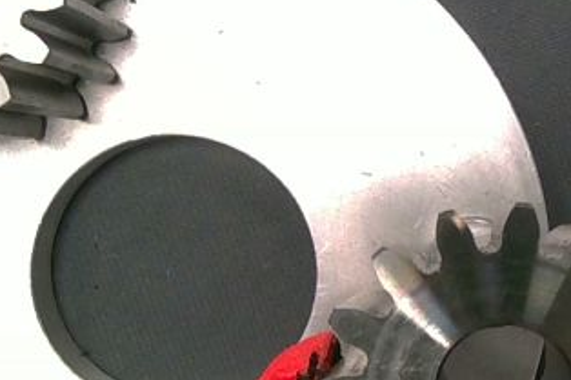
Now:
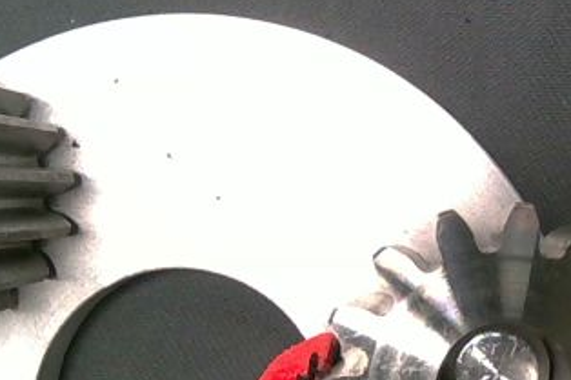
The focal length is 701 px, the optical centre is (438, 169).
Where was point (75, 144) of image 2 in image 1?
[132, 0]
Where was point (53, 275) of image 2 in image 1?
[85, 116]
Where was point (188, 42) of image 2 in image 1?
out of view
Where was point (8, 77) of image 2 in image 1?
out of view
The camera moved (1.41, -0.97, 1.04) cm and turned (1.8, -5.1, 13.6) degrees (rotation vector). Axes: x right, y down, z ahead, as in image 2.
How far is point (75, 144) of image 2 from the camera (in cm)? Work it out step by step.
Match in image 1: (132, 0)
Lens distortion: small
Corrected for the turn = (132, 0) rotated by (-1.8, 5.1, -13.6) degrees = (178, 95)
Shift in x = 178 − 75 = 103 px
Pixels from centre = 178 − 438 = -260 px
Depth = (focal length × move right − pixels from centre × move ahead) / shift = (701 × 1.41 − (-260) × 1.04) / 103 = (988.41 − (-270.4)) / 103 = 1258.81 / 103 = 12.2 cm
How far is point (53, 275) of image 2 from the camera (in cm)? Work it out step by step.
Match in image 1: (85, 116)
Lens distortion: small
Corrected for the turn = (85, 116) rotated by (-1.8, 5.1, -13.6) degrees = (160, 213)
Shift in x = 160 − 53 = 107 px
Pixels from centre = 160 − 438 = -278 px
Depth = (focal length × move right − pixels from centre × move ahead) / shift = (701 × 1.41 − (-278) × 1.04) / 107 = (988.41 − (-289.12)) / 107 = 1277.53 / 107 = 11.9 cm
